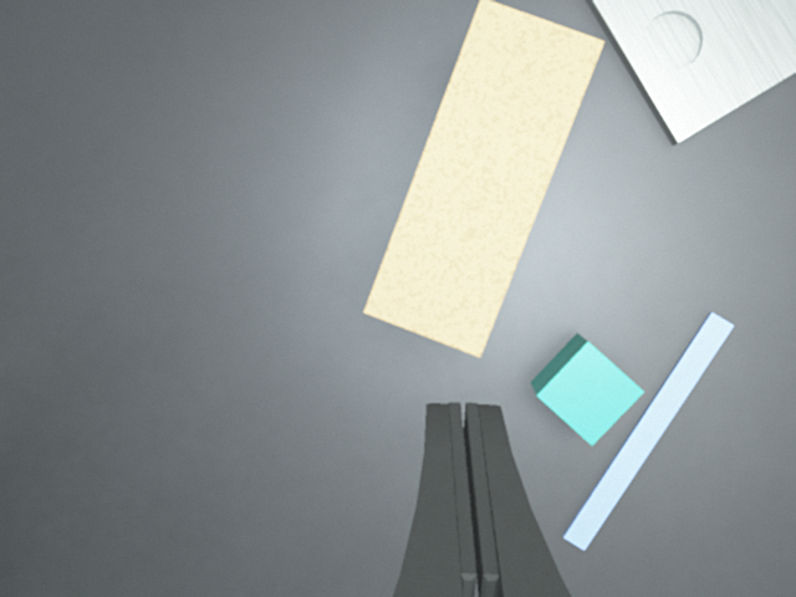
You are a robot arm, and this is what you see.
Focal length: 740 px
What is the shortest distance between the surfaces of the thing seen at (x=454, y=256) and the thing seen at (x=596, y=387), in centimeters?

4.2 cm.

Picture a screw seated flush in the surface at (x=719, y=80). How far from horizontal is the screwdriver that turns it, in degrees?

90 deg.

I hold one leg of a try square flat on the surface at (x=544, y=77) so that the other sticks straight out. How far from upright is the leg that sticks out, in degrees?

0 deg.

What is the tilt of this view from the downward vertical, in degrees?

7 deg.

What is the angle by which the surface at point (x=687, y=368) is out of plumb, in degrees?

90 deg.

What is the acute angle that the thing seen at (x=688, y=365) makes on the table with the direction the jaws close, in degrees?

60 deg.

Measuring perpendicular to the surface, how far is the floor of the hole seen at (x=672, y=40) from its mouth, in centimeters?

0.6 cm.

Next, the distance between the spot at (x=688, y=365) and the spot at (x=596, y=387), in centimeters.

6.7 cm.

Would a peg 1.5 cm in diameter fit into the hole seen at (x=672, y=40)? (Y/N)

Y.

